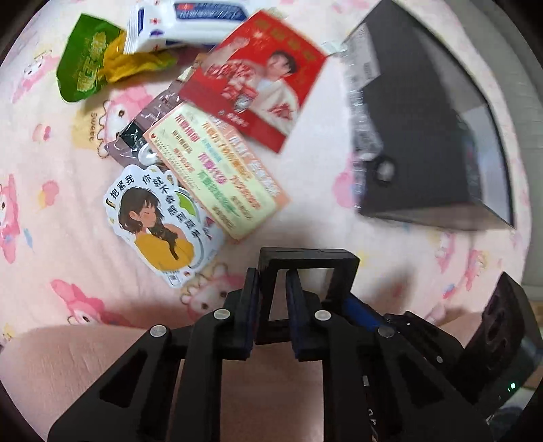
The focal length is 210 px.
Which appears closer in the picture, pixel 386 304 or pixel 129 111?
pixel 129 111

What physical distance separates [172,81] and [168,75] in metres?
0.01

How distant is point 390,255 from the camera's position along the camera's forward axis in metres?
0.20

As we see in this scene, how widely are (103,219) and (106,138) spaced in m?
0.07

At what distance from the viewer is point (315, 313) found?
82 millimetres

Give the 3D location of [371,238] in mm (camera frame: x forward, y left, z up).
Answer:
(194, -102, -14)

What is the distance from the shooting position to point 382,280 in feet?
0.66

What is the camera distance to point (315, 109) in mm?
170

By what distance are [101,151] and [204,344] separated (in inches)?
6.76

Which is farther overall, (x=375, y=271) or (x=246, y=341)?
(x=375, y=271)

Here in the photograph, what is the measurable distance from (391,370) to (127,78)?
0.879 feet

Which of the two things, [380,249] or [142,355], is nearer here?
[142,355]

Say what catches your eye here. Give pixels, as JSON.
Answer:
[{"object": "black box", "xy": [424, 136]}]

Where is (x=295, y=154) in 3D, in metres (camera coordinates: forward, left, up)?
(0.169, -0.020, 0.058)

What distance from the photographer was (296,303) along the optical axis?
3.64 inches

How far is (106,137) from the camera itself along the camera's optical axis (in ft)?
0.42

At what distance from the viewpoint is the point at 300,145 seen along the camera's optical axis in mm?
169

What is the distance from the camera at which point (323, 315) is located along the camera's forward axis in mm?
81
